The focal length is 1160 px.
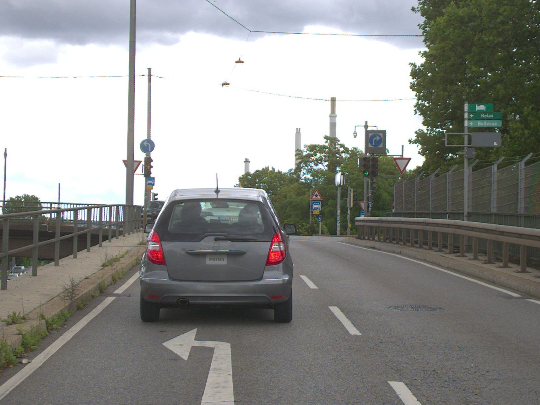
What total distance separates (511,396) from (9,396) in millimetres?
3810

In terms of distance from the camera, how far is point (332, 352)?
11.0 m

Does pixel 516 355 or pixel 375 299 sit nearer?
pixel 516 355

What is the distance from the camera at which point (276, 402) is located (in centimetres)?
843

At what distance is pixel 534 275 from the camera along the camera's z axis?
20.2 m

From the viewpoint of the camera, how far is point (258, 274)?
41.2ft

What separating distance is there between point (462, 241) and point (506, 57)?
565 centimetres

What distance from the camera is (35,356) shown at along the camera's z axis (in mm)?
10480

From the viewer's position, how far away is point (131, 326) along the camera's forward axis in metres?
12.8

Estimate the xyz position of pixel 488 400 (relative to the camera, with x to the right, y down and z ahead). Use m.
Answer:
(1.65, 1.49, 8.75)

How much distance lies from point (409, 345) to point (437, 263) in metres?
14.4

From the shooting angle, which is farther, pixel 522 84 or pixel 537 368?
pixel 522 84

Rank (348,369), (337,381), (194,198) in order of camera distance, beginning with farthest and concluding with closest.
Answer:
(194,198), (348,369), (337,381)

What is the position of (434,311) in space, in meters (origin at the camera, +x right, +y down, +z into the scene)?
(2.15, 1.41, 15.11)

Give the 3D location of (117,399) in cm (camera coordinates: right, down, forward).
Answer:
(-112, 145, 854)

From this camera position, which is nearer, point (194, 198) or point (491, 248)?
point (194, 198)

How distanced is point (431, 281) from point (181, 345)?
32.4ft

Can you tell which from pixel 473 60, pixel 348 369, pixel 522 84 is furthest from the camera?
pixel 473 60

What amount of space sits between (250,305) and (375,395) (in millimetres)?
3785

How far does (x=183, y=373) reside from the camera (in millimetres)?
9716

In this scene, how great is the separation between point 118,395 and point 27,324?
10.7 feet

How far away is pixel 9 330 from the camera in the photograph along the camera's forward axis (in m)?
11.3

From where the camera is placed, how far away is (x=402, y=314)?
14.6 m
